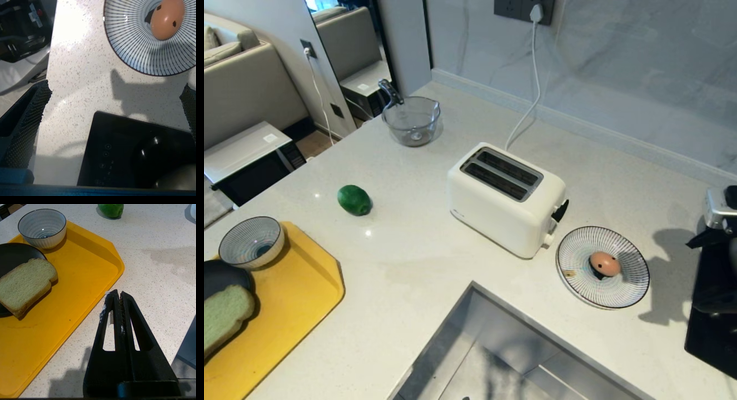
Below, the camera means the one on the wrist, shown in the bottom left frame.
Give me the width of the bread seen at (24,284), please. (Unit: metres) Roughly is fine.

0.13 m

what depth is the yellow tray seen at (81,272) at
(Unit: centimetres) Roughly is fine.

44 cm

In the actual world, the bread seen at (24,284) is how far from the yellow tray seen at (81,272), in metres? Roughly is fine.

0.13 m

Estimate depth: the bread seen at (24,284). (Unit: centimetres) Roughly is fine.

37 cm

